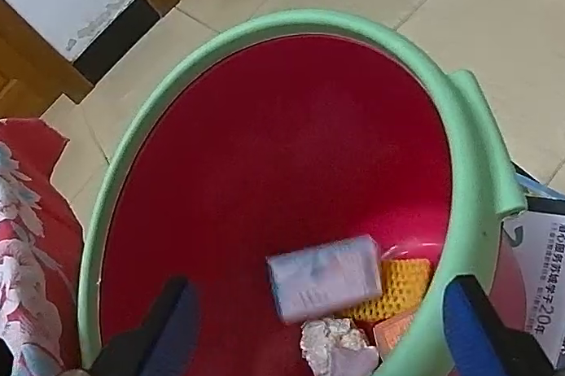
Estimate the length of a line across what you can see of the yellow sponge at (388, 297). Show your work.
Physical size ≈ 7.4 cm
Edge pixels: (367, 323), (423, 257)
Apparent size = √((423 - 367)² + (323 - 257)²) = 87 px
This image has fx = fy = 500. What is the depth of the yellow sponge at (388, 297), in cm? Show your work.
Distance = focal length × physical size / apparent size = 500 × 7.4 / 87 = 42.5 cm
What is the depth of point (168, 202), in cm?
33.3
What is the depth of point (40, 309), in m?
0.238
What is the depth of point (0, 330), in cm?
22.1
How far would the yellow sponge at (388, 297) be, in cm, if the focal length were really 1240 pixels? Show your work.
Distance = focal length × physical size / apparent size = 1240 × 7.4 / 87 = 105.5 cm
